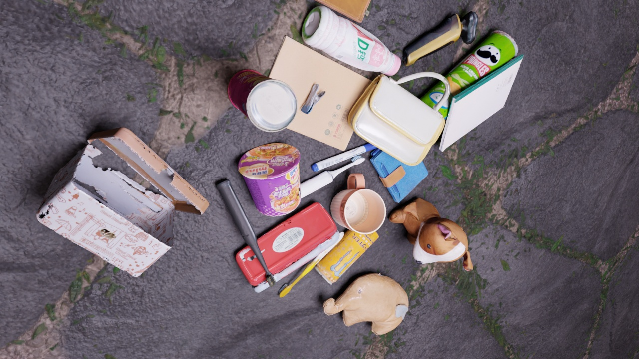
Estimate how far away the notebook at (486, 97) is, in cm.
96.2
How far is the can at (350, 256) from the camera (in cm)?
97.0
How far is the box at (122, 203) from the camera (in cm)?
69.4
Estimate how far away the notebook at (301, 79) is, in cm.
84.8
